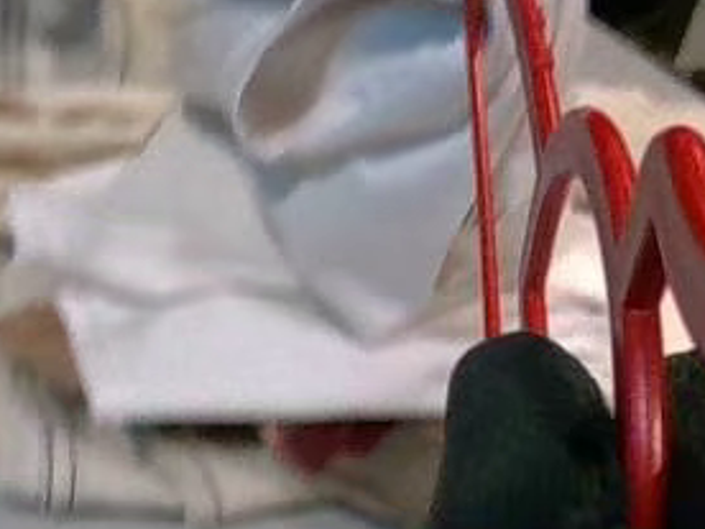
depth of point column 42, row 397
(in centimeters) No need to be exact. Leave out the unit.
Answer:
33
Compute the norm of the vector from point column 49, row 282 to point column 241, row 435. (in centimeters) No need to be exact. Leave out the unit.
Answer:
8
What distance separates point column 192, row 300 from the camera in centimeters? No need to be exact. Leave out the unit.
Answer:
33
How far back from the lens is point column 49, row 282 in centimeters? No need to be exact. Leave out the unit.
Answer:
34
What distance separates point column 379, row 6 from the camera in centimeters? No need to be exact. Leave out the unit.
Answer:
29
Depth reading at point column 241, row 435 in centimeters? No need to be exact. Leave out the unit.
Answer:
33
